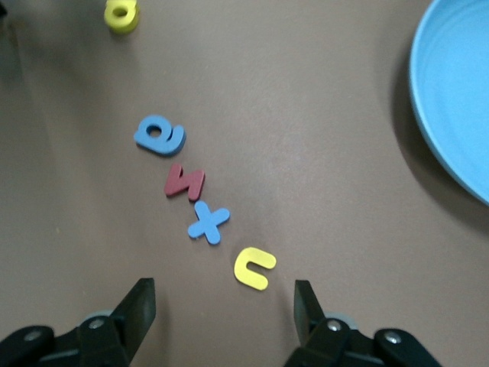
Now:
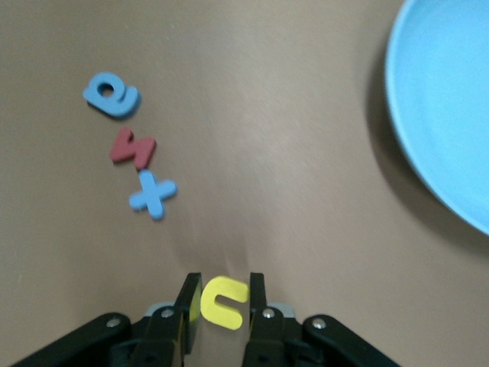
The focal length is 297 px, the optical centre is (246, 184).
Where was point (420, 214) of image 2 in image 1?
[458, 213]
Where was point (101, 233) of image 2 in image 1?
[164, 263]
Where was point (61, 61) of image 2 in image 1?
[110, 110]
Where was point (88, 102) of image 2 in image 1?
[139, 145]
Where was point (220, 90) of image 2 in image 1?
[257, 120]
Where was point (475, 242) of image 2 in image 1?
out of view
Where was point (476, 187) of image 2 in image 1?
out of view
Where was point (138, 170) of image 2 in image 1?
[192, 202]
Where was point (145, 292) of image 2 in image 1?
[211, 314]
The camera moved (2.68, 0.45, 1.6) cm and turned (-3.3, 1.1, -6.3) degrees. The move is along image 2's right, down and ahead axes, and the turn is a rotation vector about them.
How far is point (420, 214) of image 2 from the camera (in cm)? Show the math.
In image 1: (458, 213)
Lens distortion: small
Without the rotation = (458, 213) rotated by (3.3, -1.1, 6.3) degrees = (445, 218)
Disparity in x = 445 - 420 = 25 px
Pixels from centre = 445 - 246 = 199 px
Depth = (focal length · move right - pixels from centre · move ahead) / disparity = (297 · 2.68 - 199 · 1.6) / 25 = (795.96 - 318.4) / 25 = 477.56 / 25 = 19.1 cm
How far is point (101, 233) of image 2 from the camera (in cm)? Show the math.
In image 1: (164, 263)
Lens distortion: small
Without the rotation = (164, 263) rotated by (3.3, -1.1, 6.3) degrees = (152, 236)
Disparity in x = 152 - 101 = 51 px
Pixels from centre = 152 - 246 = -94 px
Depth = (focal length · move right - pixels from centre · move ahead) / disparity = (297 · 2.68 - (-94) · 1.6) / 51 = (795.96 - (-150.4)) / 51 = 946.36 / 51 = 18.6 cm
